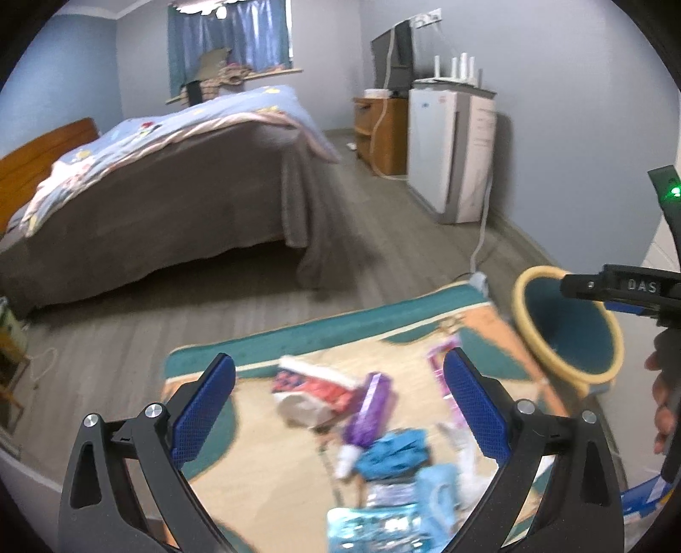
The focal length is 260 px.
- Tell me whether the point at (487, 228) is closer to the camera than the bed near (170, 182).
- No.
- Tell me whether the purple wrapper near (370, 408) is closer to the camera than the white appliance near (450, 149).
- Yes.
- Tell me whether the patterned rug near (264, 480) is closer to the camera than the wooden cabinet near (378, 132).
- Yes.
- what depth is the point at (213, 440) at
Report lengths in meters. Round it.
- 0.25 meters.
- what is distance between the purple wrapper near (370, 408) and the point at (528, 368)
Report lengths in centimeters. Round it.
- 23 centimeters.
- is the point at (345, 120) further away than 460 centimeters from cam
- No.
